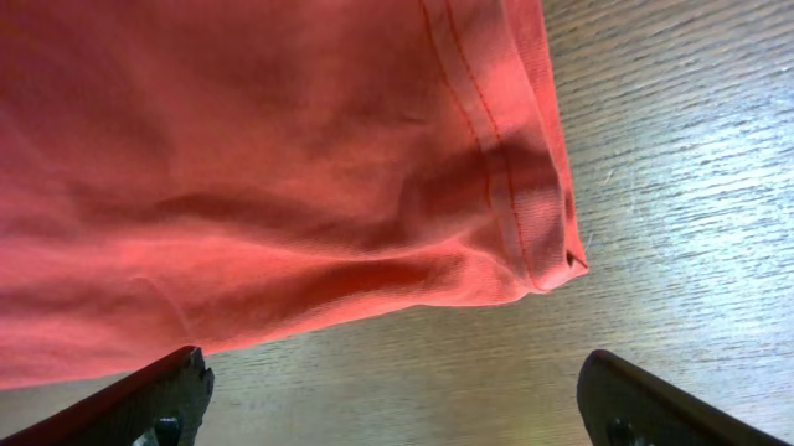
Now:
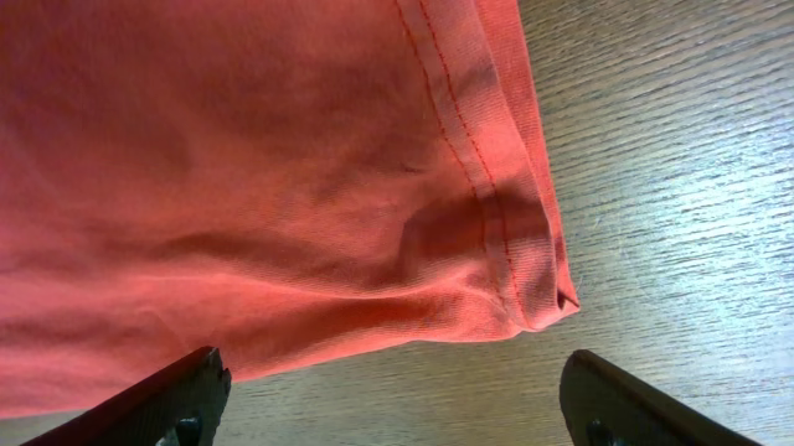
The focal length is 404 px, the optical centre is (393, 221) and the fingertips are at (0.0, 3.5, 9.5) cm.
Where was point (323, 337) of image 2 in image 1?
[320, 302]
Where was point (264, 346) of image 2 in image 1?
[260, 312]
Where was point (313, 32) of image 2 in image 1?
out of view
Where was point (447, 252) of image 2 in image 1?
[449, 209]
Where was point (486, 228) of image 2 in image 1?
[491, 183]
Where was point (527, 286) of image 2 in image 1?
[535, 243]
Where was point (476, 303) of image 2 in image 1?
[479, 265]
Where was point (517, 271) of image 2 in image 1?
[524, 227]
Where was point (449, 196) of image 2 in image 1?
[451, 149]
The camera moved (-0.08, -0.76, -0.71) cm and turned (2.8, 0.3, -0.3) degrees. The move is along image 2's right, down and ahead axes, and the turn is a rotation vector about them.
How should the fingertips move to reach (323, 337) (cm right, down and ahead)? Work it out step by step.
In image 1: (320, 302)
Lens distortion: small
With the camera's turn undone = (320, 302) rotated by (-2.8, -0.3, 0.3) degrees = (317, 322)
Shift in y = 322 − 337 = -15 px
Pixels from centre = 322 − 221 = 101 px
Depth = (focal length × move down − pixels from centre × move ahead) ÷ shift = (404 × (-0.76) − 101 × (-0.71)) ÷ (-15) = (-307.04 − (-71.71)) ÷ (-15) = -235.33 ÷ (-15) = 15.7 cm
Right of the camera = (x − centre x) × depth ÷ focal length = (323 − 393) × 15.7 ÷ 404 = -2.7 cm
Down from the camera = (y − centre y) × depth ÷ focal length = (337 − 221) × 15.7 ÷ 404 = 4.5 cm
From the fingertips = (right, down, depth) − fingertips = (-2.7, 4.5, 15.7) − (0.0, 3.5, 9.5) = (-2.7, 1.0, 6.2) cm
Between the fingers? no
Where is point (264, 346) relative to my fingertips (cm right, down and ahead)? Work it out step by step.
In image 1: (260, 312)
Lens distortion: small
With the camera's turn undone = (260, 312) rotated by (-2.8, -0.3, 0.3) degrees = (255, 332)
Shift in y = 332 − 346 = -14 px
Pixels from centre = 332 − 221 = 111 px
Depth = (focal length × move down − pixels from centre × move ahead) ÷ shift = (404 × (-0.76) − 111 × (-0.71)) ÷ (-14) = (-307.04 − (-78.81)) ÷ (-14) = -228.23 ÷ (-14) = 16.3 cm
Right of the camera = (x − centre x) × depth ÷ focal length = (264 − 393) × 16.3 ÷ 404 = -5.2 cm
Down from the camera = (y − centre y) × depth ÷ focal length = (346 − 221) × 16.3 ÷ 404 = 5.0 cm
From the fingertips = (right, down, depth) − fingertips = (-5.2, 5.0, 16.3) − (0.0, 3.5, 9.5) = (-5.2, 1.5, 6.8) cm
Between the fingers? no
